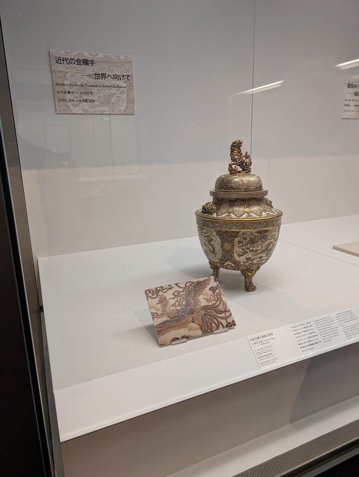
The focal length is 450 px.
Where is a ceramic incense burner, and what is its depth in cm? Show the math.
Position in the image: (238, 221)
Edge pixels: (238, 139), (247, 291)
Apparent size = √((247 - 238)² + (291 - 139)²) = 152 px
Actual size ≈ 44.0 cm
Depth = focal length × actual size / apparent size = 450 × 44.0 / 152 = 130.3 cm
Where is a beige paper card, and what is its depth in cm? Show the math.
Position in the image: (188, 310)
Edge pixels: (151, 314), (227, 306)
Apparent size = √((227 - 151)² + (314 - 306)²) = 76 px
Actual size ≈ 20.1 cm
Depth = focal length × actual size / apparent size = 450 × 20.1 / 76 = 119.0 cm
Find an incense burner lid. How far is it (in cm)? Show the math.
Position in the image: (238, 186)
Edge pixels: (210, 189), (266, 189)
Apparent size = 266 - 210 = 56 px
Actual size ≈ 16.0 cm
Depth = focal length × actual size / apparent size = 450 × 16.0 / 56 = 128.6 cm
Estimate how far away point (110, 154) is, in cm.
191.0
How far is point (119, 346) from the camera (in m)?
1.15
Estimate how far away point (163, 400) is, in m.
1.01
